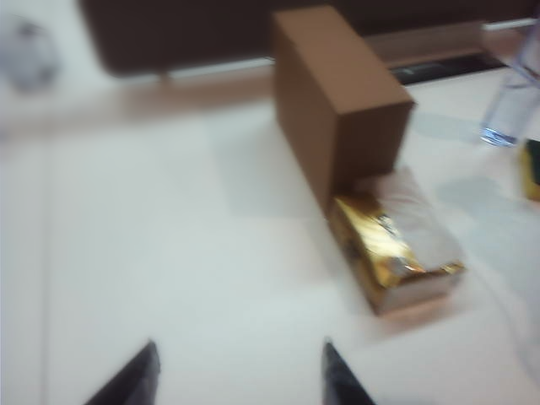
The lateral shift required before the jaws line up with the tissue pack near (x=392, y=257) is 0.13 m to the right.
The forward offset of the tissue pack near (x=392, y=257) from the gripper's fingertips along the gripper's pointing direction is 0.27 m.
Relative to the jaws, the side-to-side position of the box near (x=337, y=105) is 0.07 m to the right.
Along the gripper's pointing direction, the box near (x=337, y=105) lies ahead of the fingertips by 0.34 m.
